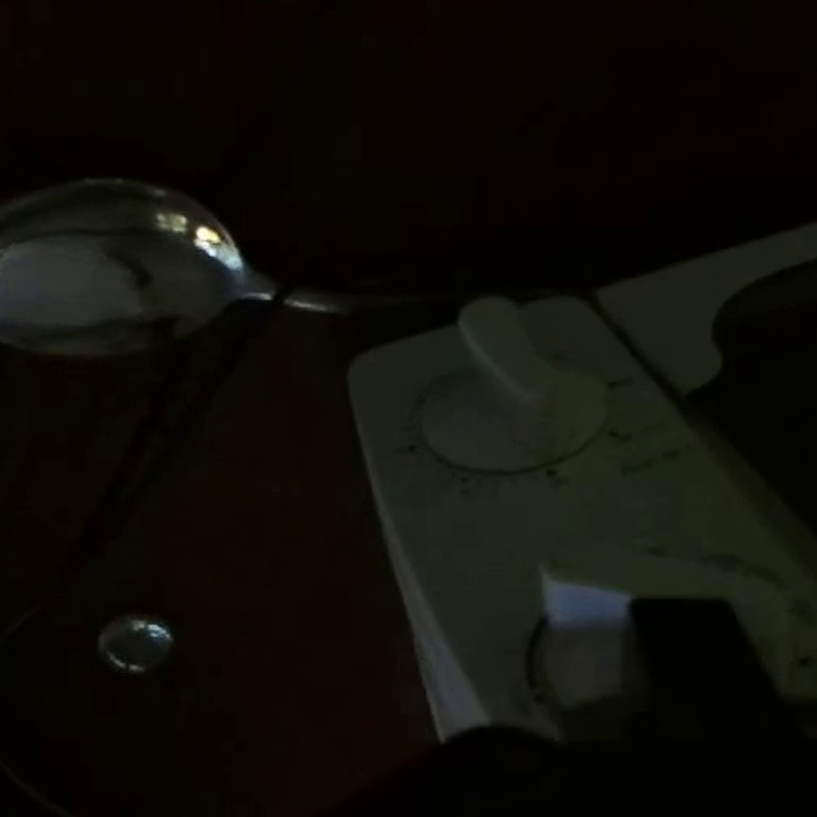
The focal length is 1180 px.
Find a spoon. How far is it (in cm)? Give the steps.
Pixel: (100, 265)
Opposite edges: (79, 182), (122, 354)
Size in the image = √((122 - 79)² + (354 - 182)²) = 177 px
Physical size ≈ 4.0 cm
Distance from the camera = focal length · physical size / size in the image = 1180 · 4.0 / 177 = 26.7 cm
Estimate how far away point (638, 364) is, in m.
0.26
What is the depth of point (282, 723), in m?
0.37
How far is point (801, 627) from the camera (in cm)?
19.1
